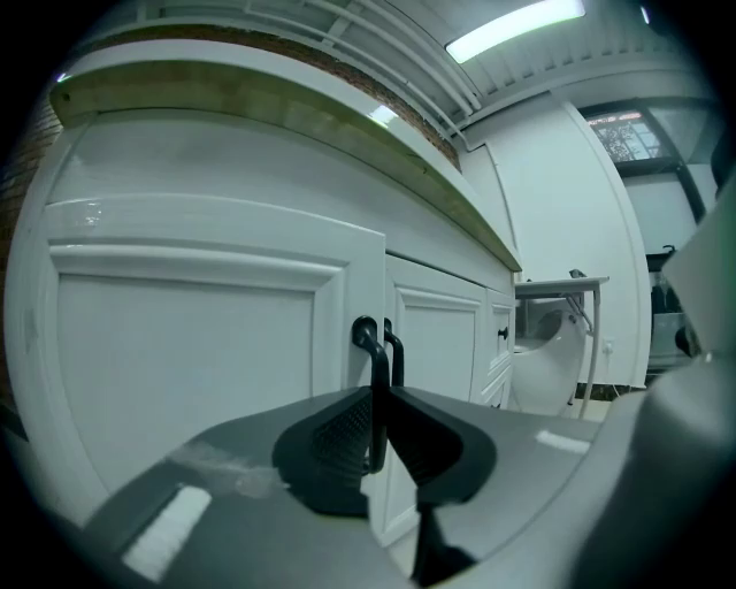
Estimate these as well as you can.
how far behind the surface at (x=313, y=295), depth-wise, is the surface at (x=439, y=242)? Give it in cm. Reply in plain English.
It's 9.7 centimetres deeper.
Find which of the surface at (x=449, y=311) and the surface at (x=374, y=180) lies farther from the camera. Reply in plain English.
It would be the surface at (x=449, y=311).
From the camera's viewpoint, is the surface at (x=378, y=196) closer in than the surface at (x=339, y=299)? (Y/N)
N
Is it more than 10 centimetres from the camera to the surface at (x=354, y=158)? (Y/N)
Y
